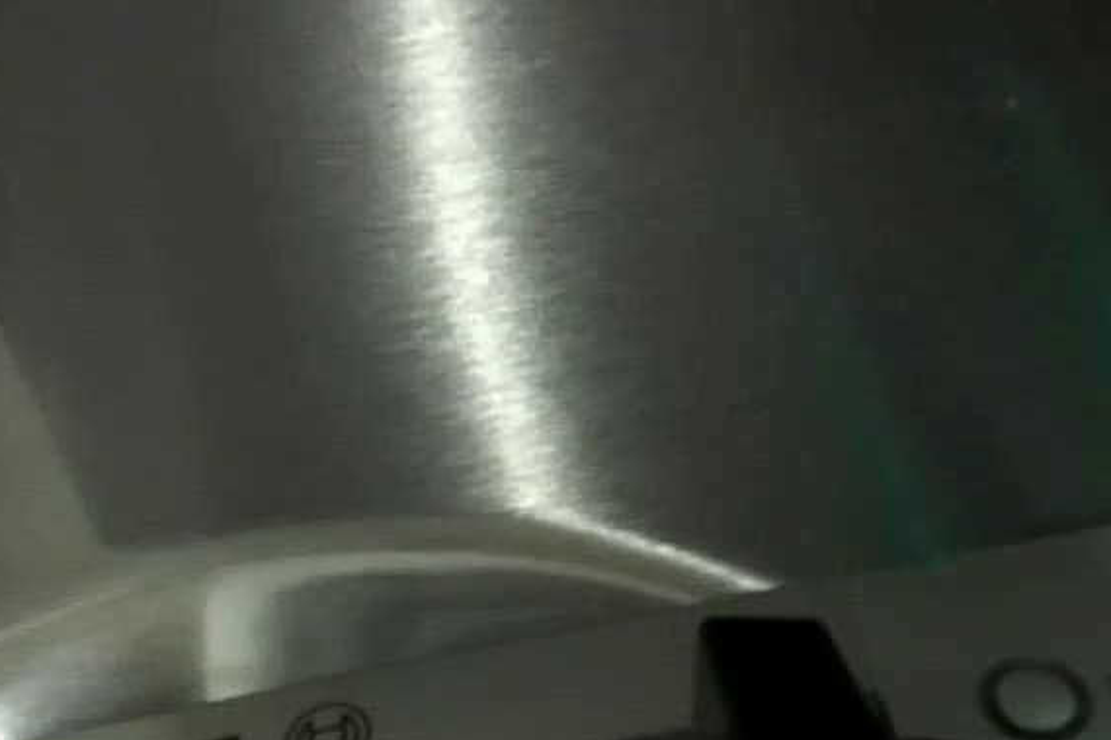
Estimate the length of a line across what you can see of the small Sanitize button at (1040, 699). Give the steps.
Real size ≈ 1.3 cm
Edges: (979, 699), (1090, 699)
Size in the image = 1090 − 979 = 111 px
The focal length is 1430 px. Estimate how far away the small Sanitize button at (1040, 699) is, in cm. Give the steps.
Depth = focal length × real size ÷ size in the image = 1430 × 1.3 ÷ 111 = 16.7 cm
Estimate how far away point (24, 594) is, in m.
0.24
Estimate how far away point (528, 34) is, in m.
0.37
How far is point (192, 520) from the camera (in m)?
0.25
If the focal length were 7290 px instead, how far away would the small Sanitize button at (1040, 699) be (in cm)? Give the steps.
Depth = focal length × real size ÷ size in the image = 7290 × 1.3 ÷ 111 = 85.4 cm
